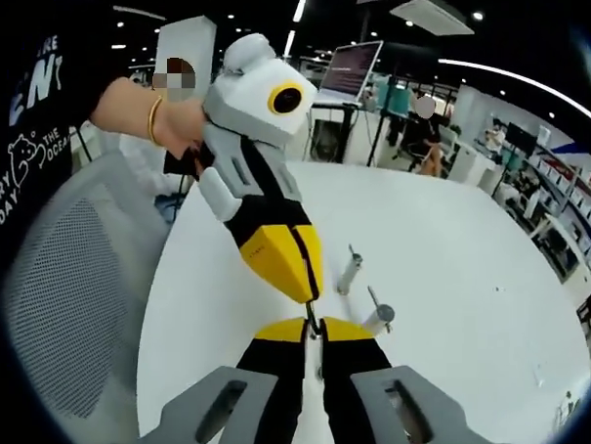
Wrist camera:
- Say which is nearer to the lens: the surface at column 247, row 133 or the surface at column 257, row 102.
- The surface at column 257, row 102.
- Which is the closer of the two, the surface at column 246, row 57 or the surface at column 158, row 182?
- The surface at column 246, row 57.
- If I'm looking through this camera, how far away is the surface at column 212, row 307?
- 209 mm.
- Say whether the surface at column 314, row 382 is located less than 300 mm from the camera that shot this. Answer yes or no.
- Yes.
